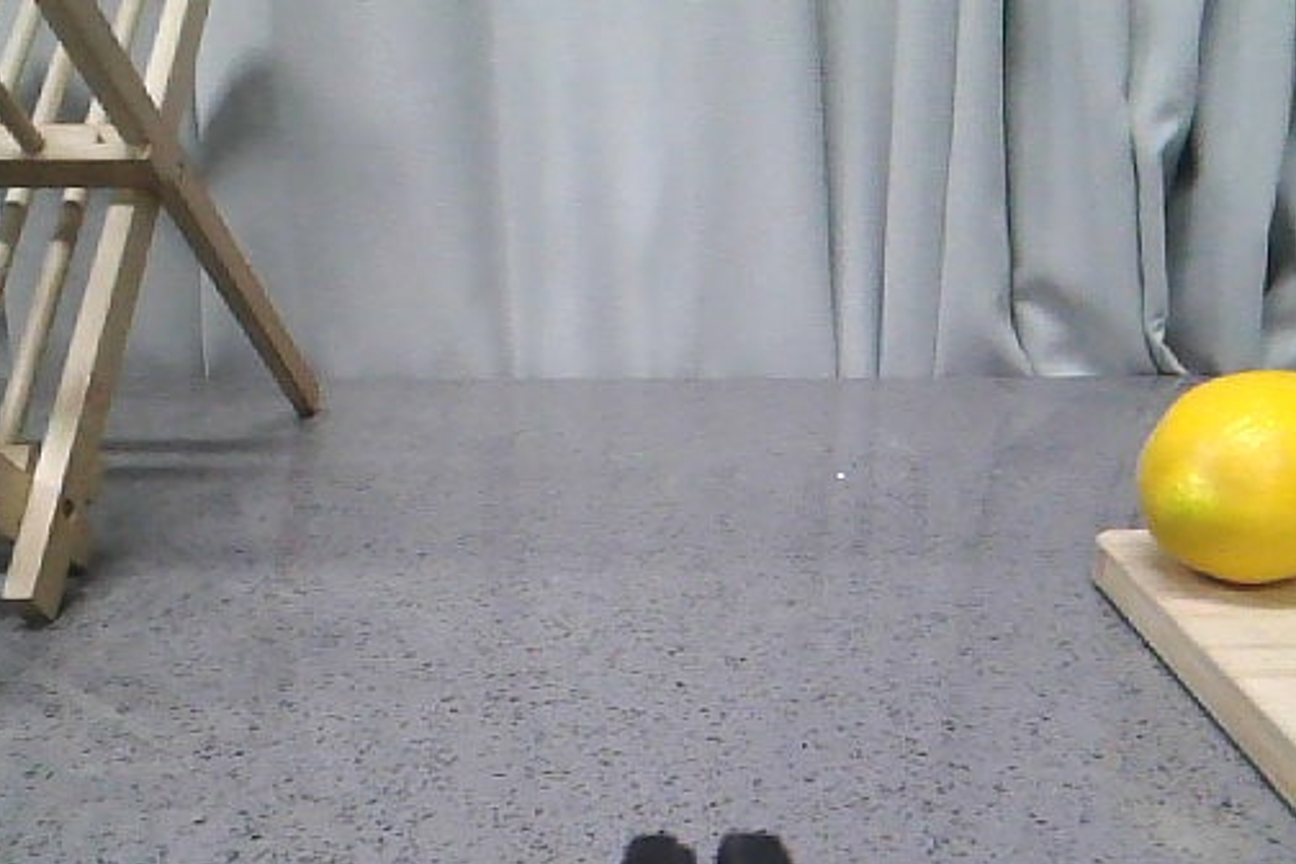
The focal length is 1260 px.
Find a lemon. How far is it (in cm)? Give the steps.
Pixel: (1263, 474)
Edges: (1265, 371), (1265, 585)
Size in the image = 585 − 371 = 214 px
Actual size ≈ 6.5 cm
Depth = focal length × actual size ÷ size in the image = 1260 × 6.5 ÷ 214 = 38.3 cm
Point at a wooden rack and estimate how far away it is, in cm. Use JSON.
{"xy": [104, 315], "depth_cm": 45.7}
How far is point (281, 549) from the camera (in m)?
0.486
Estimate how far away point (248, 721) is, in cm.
35.6
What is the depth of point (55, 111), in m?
0.517
